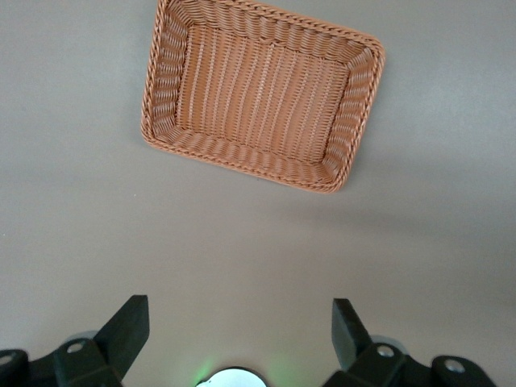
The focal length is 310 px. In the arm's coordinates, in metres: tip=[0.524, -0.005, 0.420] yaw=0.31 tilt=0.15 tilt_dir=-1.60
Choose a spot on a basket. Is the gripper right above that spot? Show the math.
Basket: at (260, 90)
Spot straight below the gripper: (266, 178)
Gap right in the image ≈ -0.007 m
Gap up in the image ≈ 0.152 m
Image right, in the arm's axes = (cos(yaw), sin(yaw)) = (cos(0.31), sin(0.31)) = (0.952, 0.305)
Image up, in the arm's axes = (-sin(yaw), cos(yaw)) = (-0.305, 0.952)
Move = gap right × image right + gap up × image up = -0.007 × (0.952, 0.305) + 0.152 × (-0.305, 0.952) = (-0.053, 0.143) m
Target = tip + move = (0.524, -0.005) + (-0.053, 0.143) = (0.471, 0.138) m
Distance to move = √((-0.053)² + 0.143²) = 0.153 m
Lined up (within 0.02 m)? 0.153 ≥ 0.02, so no
